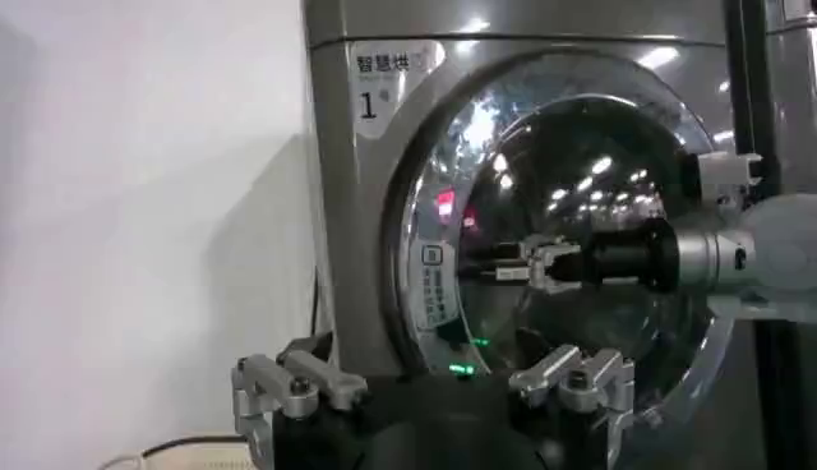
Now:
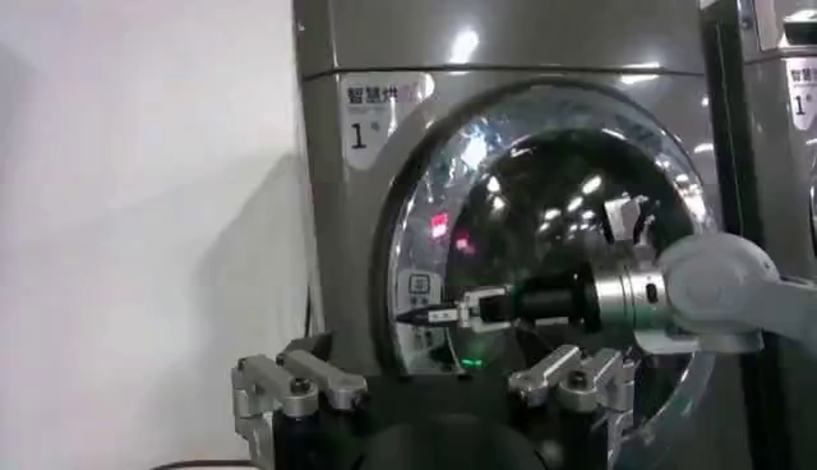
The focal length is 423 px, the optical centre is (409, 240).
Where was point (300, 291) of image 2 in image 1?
[308, 270]
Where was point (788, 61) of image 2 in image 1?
[812, 32]
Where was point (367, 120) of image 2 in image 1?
[376, 89]
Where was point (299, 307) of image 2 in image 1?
[307, 285]
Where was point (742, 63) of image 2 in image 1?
[764, 36]
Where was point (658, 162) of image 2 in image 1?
[676, 136]
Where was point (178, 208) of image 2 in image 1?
[184, 190]
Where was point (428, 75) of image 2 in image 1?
[438, 44]
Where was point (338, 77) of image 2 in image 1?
[348, 45]
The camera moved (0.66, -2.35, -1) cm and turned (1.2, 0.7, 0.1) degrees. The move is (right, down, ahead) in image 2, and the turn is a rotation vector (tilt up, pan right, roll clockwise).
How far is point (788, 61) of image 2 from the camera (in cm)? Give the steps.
In image 1: (812, 32)
Lens distortion: small
With the camera's turn undone = (812, 32) rotated by (-1.2, -0.7, -0.1) degrees = (798, 44)
Disparity in y = 44 - 61 = -17 px
Pixels from centre = 44 - 240 = -196 px
Depth = (focal length * move down - pixels from centre * move ahead) / disparity = (423 * (-2.35) - (-196) * (-1)) / (-17) = (-994.05 - 196) / (-17) = -1190.05 / (-17) = 70.0 cm
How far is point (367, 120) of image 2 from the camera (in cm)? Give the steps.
In image 1: (376, 89)
Lens distortion: small
With the camera's turn undone = (376, 89) rotated by (-1.2, -0.7, -0.1) degrees = (371, 99)
Disparity in y = 99 - 120 = -21 px
Pixels from centre = 99 - 240 = -141 px
Depth = (focal length * move down - pixels from centre * move ahead) / disparity = (423 * (-2.35) - (-141) * (-1)) / (-21) = (-994.05 - 141) / (-21) = -1135.05 / (-21) = 54.0 cm
